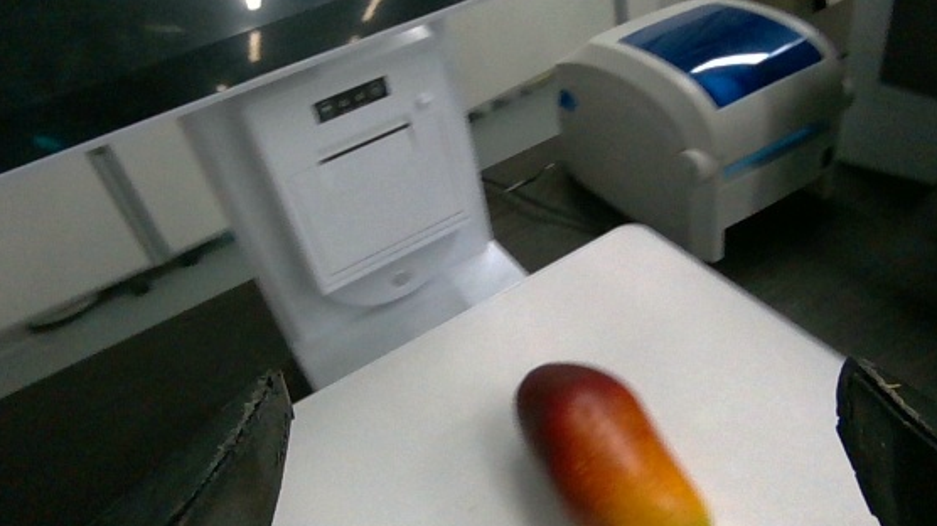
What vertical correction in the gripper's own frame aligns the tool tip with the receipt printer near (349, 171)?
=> 4.6 inches down
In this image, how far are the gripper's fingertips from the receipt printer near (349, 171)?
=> Approximately 13.9 inches
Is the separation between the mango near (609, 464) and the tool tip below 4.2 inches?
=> No
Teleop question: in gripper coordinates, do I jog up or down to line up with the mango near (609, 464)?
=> Down
